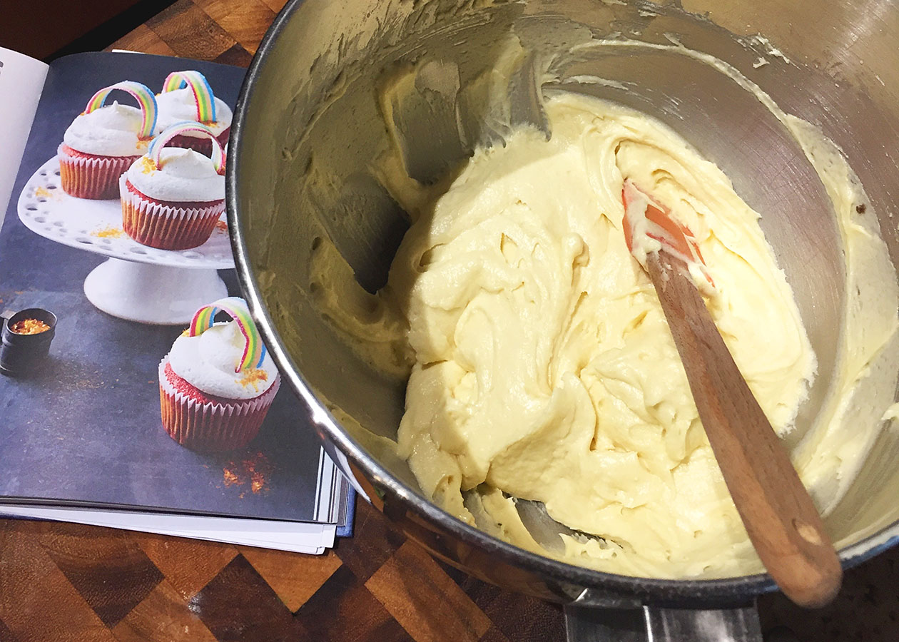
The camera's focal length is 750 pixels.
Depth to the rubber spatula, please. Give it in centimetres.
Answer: 30.1 centimetres
